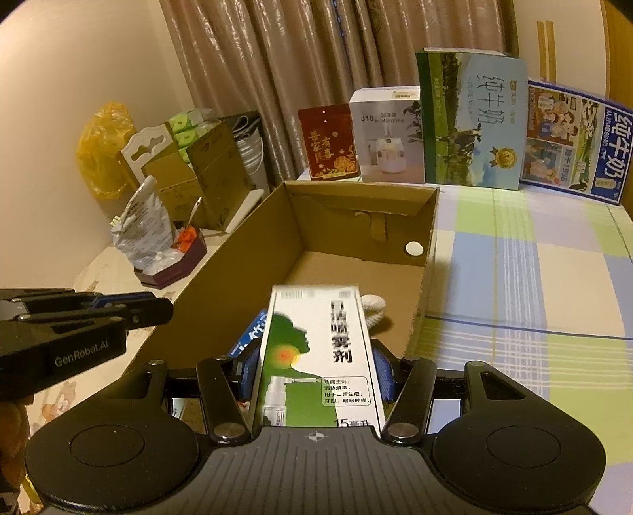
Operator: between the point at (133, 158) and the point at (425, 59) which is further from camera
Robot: the point at (133, 158)
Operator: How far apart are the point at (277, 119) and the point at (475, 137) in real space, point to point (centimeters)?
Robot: 128.5 cm
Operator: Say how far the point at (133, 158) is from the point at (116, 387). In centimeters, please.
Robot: 141.7 cm
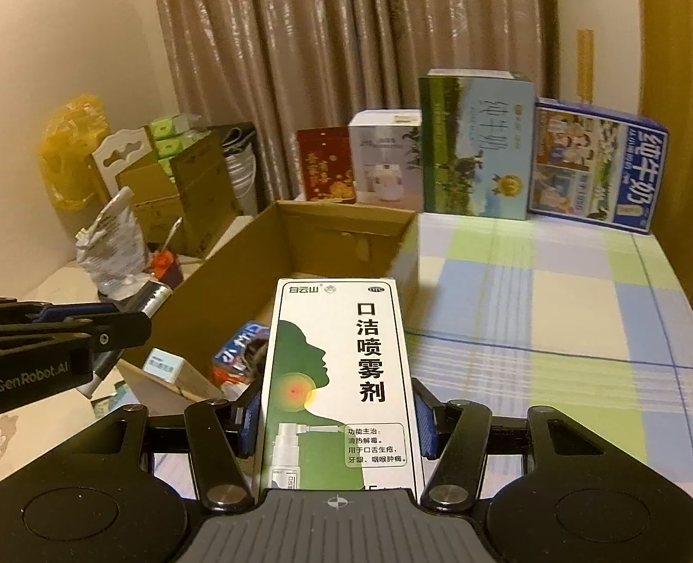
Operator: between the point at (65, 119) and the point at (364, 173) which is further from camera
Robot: the point at (65, 119)
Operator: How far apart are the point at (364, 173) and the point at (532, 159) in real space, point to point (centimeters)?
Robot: 32.1 cm
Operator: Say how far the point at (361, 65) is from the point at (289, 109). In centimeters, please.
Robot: 40.2 cm
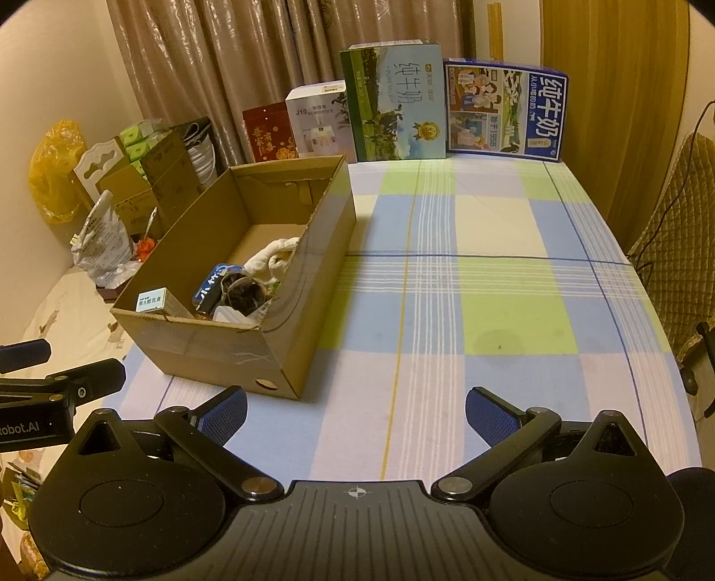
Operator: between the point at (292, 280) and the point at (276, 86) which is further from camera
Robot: the point at (276, 86)
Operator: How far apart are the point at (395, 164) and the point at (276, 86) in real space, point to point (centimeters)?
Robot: 112.6 cm
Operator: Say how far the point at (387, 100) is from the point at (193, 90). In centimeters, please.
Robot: 142.4 cm
